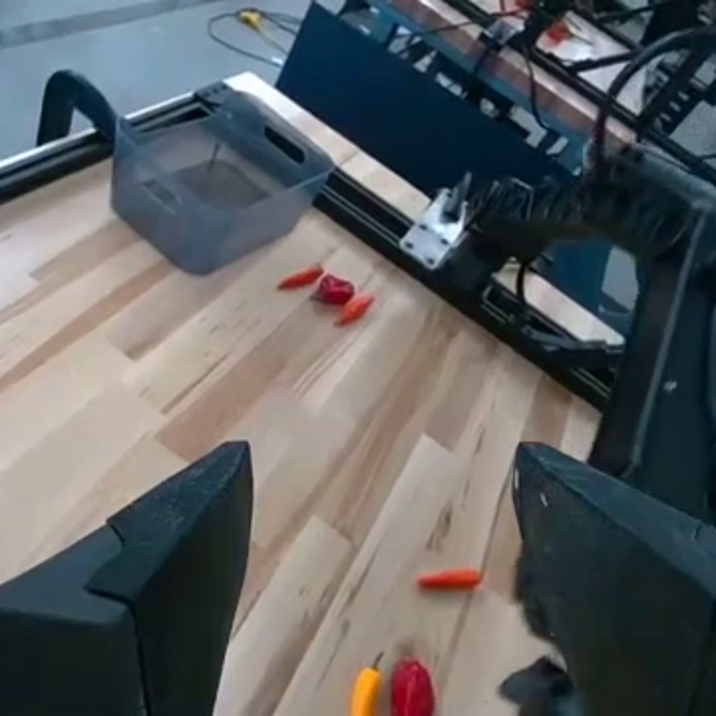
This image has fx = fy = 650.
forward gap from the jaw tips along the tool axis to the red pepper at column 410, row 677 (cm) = 22.7
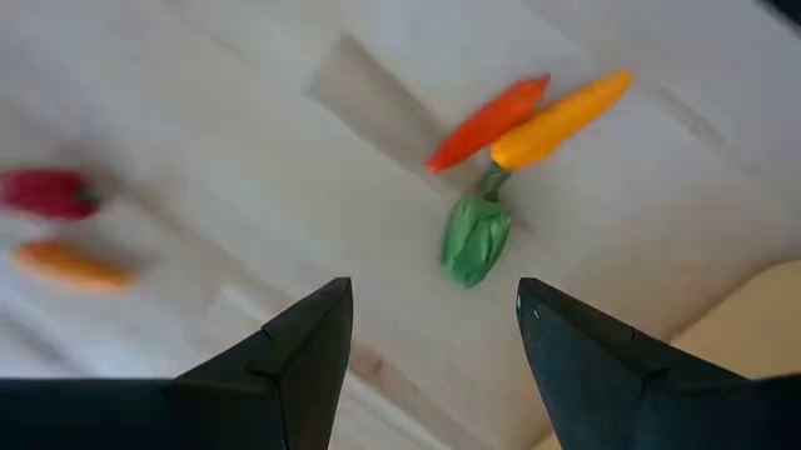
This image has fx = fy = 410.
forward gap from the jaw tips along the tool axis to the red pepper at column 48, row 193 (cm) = 7.8
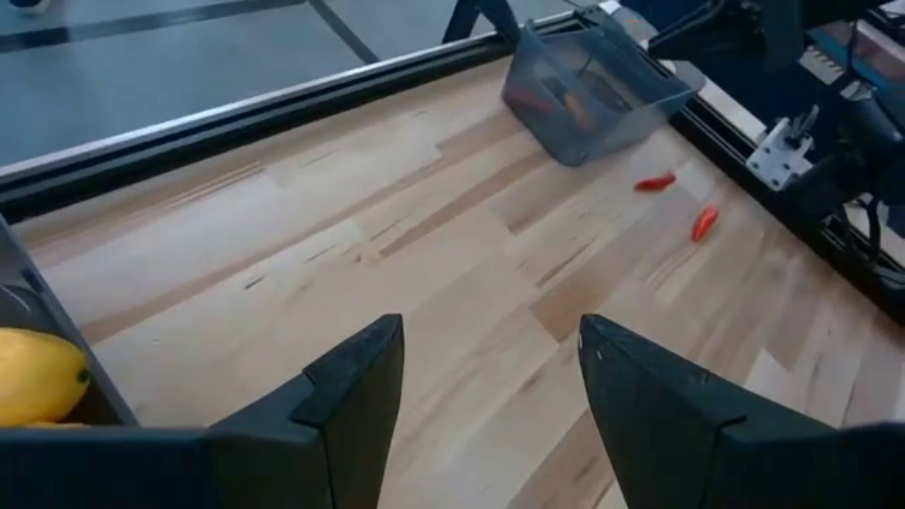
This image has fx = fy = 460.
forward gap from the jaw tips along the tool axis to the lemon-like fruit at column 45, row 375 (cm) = 7.6
